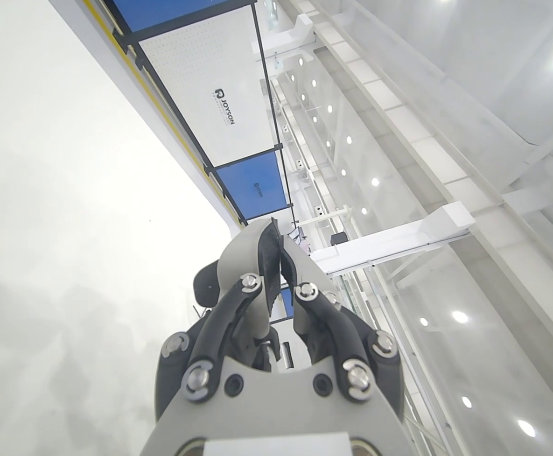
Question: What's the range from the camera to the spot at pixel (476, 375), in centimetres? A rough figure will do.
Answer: 306

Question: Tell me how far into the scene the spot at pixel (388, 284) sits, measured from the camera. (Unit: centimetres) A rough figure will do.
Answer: 486

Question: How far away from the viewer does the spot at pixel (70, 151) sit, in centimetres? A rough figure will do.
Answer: 23

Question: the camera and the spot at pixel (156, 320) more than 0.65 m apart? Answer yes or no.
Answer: no

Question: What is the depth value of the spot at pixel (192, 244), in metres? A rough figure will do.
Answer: 0.45

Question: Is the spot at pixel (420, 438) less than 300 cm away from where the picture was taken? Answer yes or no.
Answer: no

